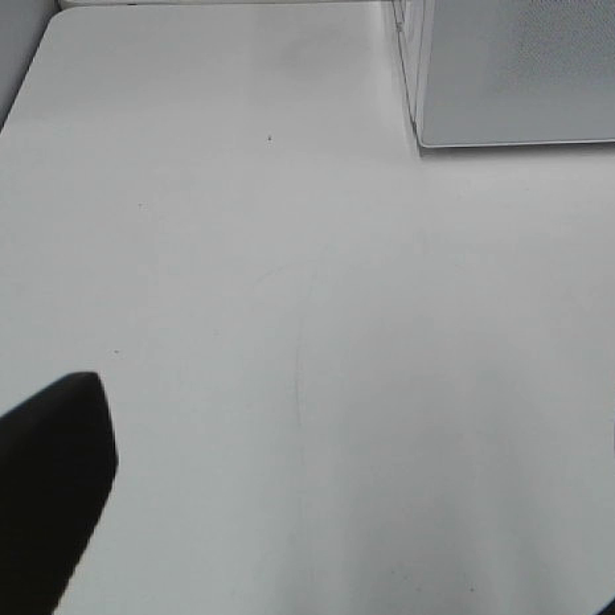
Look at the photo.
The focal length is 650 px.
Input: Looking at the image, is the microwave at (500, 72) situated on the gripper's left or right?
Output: The answer is right.
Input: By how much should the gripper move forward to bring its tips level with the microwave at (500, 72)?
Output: About 0.404 m.
